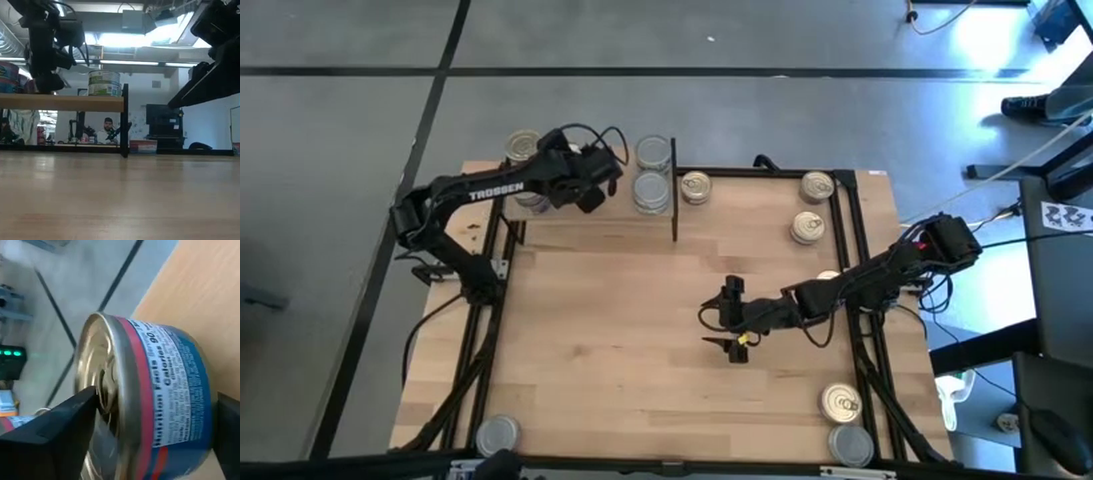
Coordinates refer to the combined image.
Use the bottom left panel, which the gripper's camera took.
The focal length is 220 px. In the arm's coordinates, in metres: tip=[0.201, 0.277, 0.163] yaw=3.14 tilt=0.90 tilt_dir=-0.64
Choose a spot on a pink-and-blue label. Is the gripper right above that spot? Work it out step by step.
Pink-and-blue label: pixel (158, 393)
Spot straight below the gripper: (147, 399)
Offset right in the image ≈ 0.023 m
Offset up in the image ≈ 0.004 m
Image right, in the arm's axes = (cos(yaw), sin(yaw)) = (cos(3.14), sin(3.14)) = (-1.000, 0.002)
Image up, in the arm's axes = (-sin(yaw), cos(yaw)) = (-0.002, -1.000)
Move = offset right * image right + offset up * image up = 0.023 * (-1.000, 0.002) + 0.004 * (-0.002, -1.000) = (-0.023, -0.004) m
New position = tip + move = (0.201, 0.277) + (-0.023, -0.004) = (0.178, 0.273) m
Length of the move = sqrt((-0.023)^2 + (-0.004)^2) = 0.023 m
Lined up (within 0.02 m)? 0.023 >= 0.02, so no
